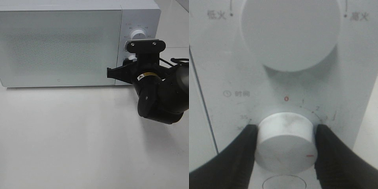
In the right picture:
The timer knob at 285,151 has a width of 1.2 in.
